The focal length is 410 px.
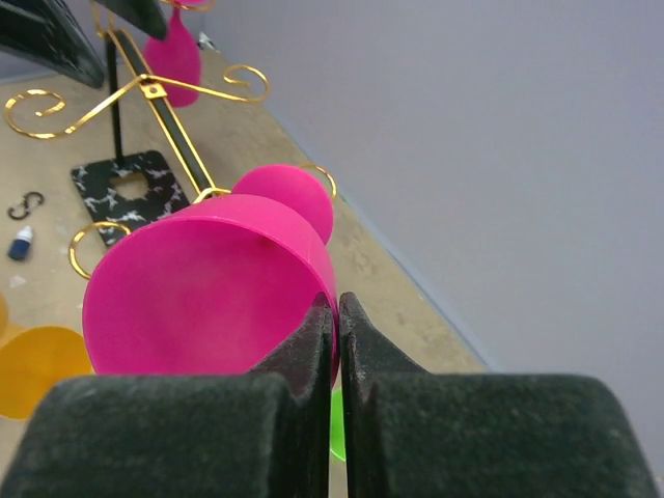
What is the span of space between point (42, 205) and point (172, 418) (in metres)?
0.708

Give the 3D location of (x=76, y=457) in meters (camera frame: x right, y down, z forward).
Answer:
(-0.020, 0.016, 0.031)

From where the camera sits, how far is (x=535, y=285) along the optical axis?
631mm

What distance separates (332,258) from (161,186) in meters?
0.312

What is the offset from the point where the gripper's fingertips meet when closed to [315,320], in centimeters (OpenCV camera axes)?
(-0.5, 0.3, -3.6)

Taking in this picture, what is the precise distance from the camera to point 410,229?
753mm

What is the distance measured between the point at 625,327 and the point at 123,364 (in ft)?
2.109

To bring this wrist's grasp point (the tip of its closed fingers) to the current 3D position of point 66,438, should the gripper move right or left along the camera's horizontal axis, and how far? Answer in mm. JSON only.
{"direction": "left", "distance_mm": 20}

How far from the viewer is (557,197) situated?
552 millimetres

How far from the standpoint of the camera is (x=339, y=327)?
4.61 inches

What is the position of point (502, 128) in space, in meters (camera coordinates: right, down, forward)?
(0.226, -0.175, 0.560)

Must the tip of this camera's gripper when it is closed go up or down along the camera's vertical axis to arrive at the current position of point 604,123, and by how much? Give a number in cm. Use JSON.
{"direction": "up", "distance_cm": 17.1}

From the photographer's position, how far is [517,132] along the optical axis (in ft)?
1.803

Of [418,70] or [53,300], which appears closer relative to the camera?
[53,300]

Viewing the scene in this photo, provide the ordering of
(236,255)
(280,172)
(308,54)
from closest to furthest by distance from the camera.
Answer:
(236,255) < (280,172) < (308,54)

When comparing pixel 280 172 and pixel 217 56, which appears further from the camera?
pixel 217 56

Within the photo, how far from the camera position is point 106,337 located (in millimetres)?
137

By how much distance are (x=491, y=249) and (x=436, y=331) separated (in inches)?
7.41

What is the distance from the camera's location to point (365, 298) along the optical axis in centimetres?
72.6

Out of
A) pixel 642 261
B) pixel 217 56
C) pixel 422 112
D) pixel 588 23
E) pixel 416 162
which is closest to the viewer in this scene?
pixel 588 23

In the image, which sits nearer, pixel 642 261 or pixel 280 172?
pixel 280 172

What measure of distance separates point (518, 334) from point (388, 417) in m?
0.735

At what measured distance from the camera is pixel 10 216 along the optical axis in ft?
1.867

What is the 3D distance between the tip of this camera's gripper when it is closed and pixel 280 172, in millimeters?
146

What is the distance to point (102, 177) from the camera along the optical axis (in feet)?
2.060

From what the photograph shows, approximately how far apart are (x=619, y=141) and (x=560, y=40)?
0.450 feet

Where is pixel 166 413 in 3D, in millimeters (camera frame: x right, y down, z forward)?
(-14, 13, 33)
